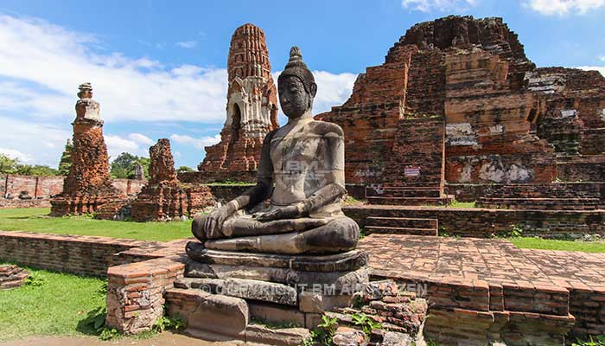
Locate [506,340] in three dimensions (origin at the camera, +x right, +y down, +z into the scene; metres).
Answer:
(1.94, 1.59, 3.36)

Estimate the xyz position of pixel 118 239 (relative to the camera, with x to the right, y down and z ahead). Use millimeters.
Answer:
(-3464, 1247, 6652)

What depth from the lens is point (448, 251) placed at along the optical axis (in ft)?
17.5

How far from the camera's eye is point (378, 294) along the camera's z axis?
3262 millimetres

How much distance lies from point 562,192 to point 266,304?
864 cm

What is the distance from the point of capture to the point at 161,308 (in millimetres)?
3736

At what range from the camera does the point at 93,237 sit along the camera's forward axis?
6652 millimetres

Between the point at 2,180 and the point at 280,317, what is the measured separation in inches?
1033

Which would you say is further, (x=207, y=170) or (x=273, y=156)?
(x=207, y=170)

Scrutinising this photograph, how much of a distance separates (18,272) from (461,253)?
672 cm

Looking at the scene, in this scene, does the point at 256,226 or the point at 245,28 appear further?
the point at 245,28

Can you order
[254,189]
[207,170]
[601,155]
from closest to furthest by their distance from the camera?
[254,189], [601,155], [207,170]

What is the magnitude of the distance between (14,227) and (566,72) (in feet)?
95.1

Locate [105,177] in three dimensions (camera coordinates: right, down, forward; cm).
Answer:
(-868, 21, 1557)

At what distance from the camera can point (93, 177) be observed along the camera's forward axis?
594 inches

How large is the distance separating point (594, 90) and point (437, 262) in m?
21.5

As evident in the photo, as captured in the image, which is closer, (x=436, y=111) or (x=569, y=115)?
(x=436, y=111)

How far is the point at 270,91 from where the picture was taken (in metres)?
24.2

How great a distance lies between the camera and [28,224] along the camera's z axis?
11000 millimetres

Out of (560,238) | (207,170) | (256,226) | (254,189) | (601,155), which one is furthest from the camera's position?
(207,170)

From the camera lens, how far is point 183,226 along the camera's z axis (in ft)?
35.1

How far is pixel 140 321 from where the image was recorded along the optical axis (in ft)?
11.6

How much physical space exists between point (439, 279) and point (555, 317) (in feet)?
3.30
